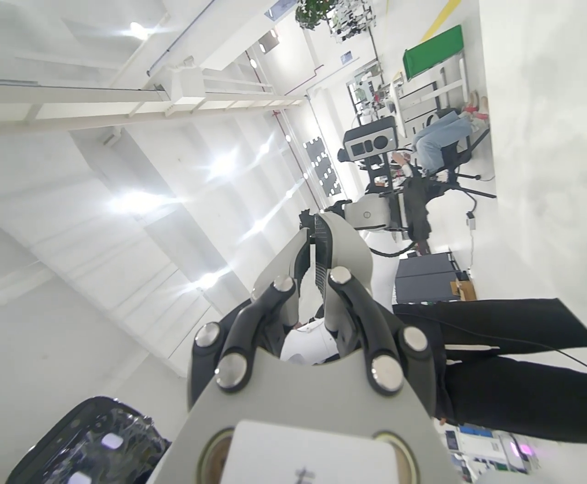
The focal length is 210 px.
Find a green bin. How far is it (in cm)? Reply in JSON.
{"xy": [431, 52], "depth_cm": 186.8}
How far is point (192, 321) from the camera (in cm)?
453.8
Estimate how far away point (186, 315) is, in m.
4.47
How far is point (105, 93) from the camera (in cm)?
332.6
